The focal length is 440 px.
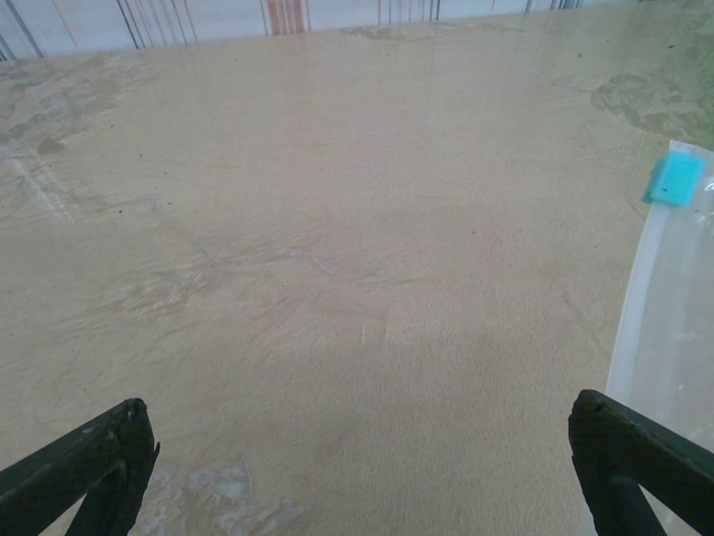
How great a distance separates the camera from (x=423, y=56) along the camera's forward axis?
0.336 meters

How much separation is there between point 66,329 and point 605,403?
207 mm

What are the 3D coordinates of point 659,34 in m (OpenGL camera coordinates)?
(0.246, 0.184, -0.344)

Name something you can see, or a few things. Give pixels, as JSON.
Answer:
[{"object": "light-blue slider", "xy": [675, 179]}]

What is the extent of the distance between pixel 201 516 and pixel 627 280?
0.198m

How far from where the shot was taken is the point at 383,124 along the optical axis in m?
0.280

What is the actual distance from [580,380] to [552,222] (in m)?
0.085

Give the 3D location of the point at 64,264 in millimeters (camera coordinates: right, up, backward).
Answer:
(-145, 1, -217)

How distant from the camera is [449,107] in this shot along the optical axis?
0.289 m

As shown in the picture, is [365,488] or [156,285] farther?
[156,285]

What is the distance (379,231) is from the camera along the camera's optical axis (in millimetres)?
221

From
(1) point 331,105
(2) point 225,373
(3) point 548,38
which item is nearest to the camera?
(2) point 225,373

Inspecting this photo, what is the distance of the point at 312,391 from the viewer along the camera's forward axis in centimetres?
17.0

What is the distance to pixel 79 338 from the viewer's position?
189 mm

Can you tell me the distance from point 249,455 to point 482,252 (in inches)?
5.34

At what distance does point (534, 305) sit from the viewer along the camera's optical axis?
190 millimetres

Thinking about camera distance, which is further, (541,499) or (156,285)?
(156,285)

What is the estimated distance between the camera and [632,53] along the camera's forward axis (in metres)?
0.327
